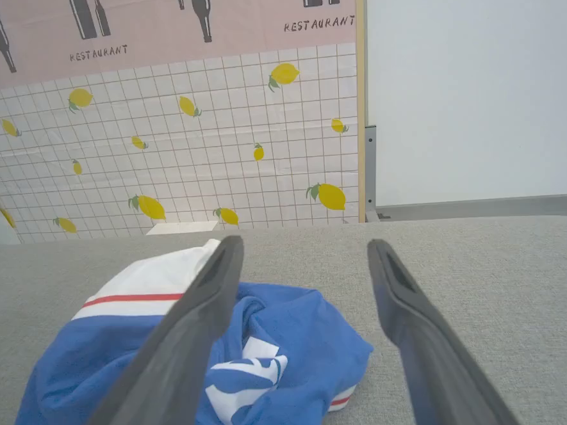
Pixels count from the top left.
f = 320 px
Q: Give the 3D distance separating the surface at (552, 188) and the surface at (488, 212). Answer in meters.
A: 0.201 meters
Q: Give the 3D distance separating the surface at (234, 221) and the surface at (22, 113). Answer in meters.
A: 0.661 meters
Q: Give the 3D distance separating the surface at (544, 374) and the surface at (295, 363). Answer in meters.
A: 0.173 meters
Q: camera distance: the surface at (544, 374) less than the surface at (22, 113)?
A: yes
